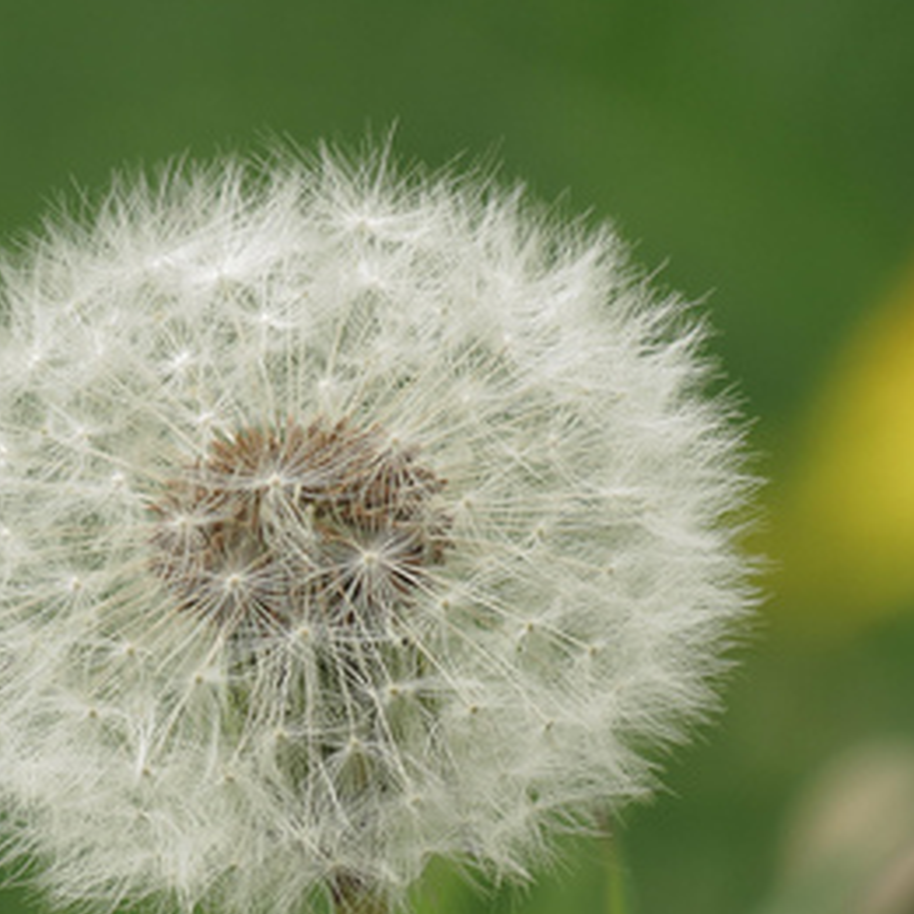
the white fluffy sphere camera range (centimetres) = 17
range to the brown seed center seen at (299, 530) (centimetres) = 17
